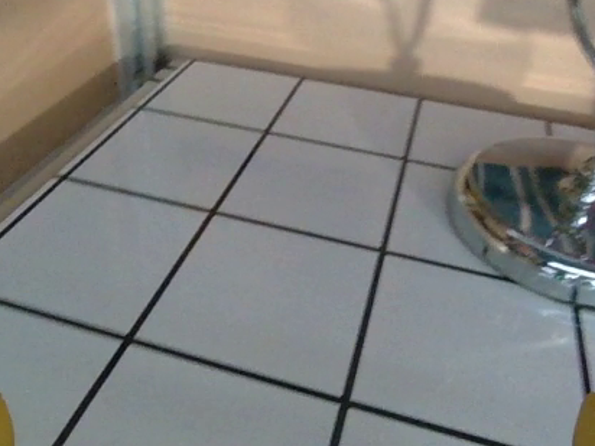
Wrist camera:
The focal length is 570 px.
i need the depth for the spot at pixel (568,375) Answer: Approx. 25.7 cm
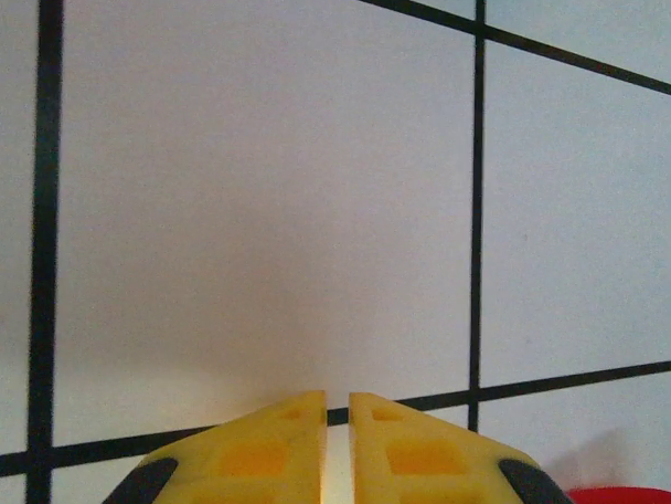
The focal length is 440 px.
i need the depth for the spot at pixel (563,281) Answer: Approx. 13.4 cm
